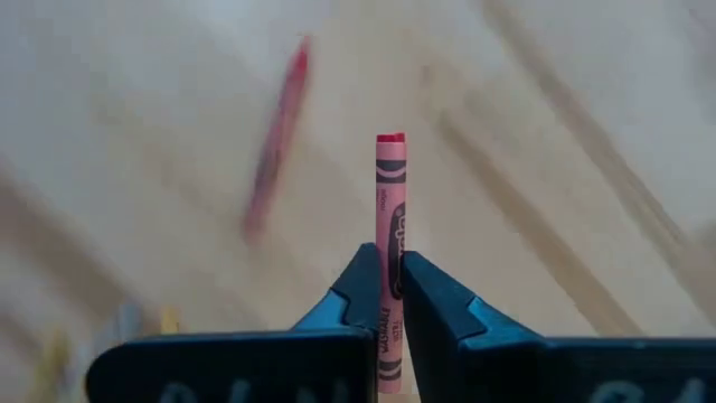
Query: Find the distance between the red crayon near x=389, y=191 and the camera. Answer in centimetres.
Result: 10.5 cm
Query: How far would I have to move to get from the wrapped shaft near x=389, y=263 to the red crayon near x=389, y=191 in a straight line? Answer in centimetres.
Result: 2.0 cm
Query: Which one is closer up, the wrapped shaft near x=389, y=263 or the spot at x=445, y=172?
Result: The wrapped shaft near x=389, y=263
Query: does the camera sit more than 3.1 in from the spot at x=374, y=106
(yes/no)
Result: Yes
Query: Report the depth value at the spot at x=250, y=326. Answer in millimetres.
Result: 198 mm
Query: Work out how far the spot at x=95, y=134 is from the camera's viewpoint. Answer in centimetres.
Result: 17.7 cm
